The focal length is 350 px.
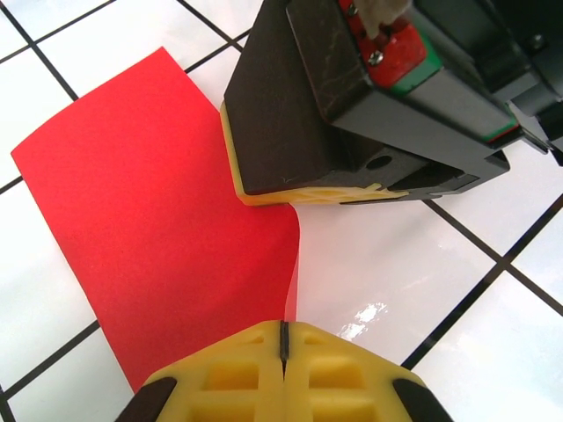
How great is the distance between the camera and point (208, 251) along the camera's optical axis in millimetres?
161

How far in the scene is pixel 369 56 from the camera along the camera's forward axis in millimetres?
50

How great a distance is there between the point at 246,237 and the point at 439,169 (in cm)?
9.3

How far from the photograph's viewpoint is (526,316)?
143 mm

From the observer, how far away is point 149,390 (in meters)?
0.06

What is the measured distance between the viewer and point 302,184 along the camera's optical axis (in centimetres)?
8.4

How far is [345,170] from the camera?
0.259ft

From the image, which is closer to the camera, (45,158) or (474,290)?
(474,290)

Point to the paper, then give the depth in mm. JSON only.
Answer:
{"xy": [149, 202], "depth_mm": 173}

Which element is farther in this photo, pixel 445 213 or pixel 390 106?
pixel 445 213

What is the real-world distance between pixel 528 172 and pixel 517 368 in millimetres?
94

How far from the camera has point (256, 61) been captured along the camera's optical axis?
0.327ft

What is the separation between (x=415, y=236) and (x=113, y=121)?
0.17 meters

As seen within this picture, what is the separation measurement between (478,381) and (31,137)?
0.25 meters

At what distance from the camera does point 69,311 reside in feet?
0.52

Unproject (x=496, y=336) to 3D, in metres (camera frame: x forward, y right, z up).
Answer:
(0.141, 0.089, -0.050)

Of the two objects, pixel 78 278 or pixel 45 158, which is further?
pixel 45 158

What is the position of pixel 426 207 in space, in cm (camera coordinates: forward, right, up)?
(16.7, 7.0, 0.3)
